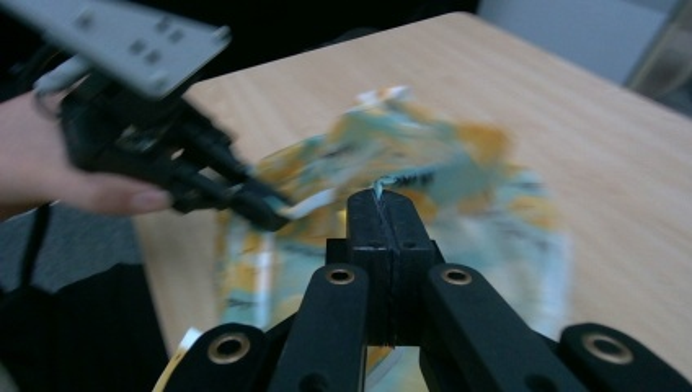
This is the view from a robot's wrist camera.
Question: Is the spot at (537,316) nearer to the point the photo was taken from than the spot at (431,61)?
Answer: Yes.

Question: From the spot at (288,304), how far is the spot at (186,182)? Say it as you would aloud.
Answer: Eleven centimetres.

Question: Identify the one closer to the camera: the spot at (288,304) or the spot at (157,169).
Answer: The spot at (157,169).

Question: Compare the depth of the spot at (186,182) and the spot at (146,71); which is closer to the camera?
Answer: The spot at (146,71).

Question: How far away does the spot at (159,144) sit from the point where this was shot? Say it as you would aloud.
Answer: Twenty-two centimetres.

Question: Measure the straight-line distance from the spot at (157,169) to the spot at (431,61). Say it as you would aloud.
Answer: Forty-four centimetres.

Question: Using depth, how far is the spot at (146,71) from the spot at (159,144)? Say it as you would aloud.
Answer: Six centimetres.

